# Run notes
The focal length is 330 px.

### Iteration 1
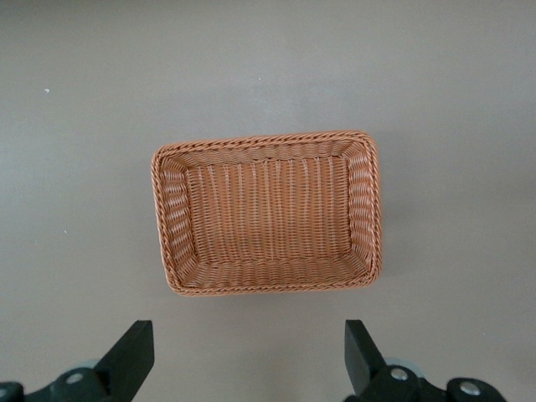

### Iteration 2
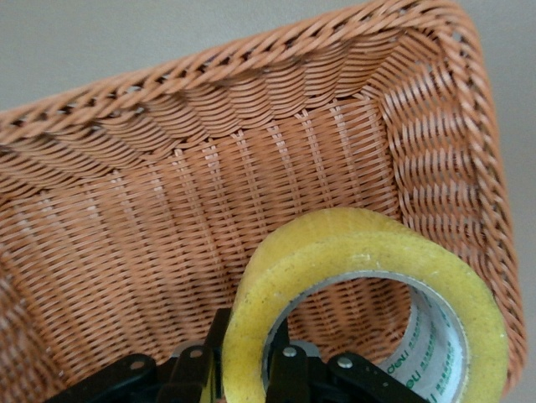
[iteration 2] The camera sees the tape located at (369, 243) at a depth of 4.5 in.
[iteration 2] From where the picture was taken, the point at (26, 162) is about 7.0 in away.
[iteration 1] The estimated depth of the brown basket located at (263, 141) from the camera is 19.2 in.
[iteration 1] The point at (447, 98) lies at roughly 20.4 in from the camera.
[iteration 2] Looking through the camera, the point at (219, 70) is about 6.1 in away.
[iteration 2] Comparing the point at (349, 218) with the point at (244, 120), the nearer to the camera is the point at (349, 218).
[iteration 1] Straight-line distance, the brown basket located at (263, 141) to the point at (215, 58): 6.5 in.
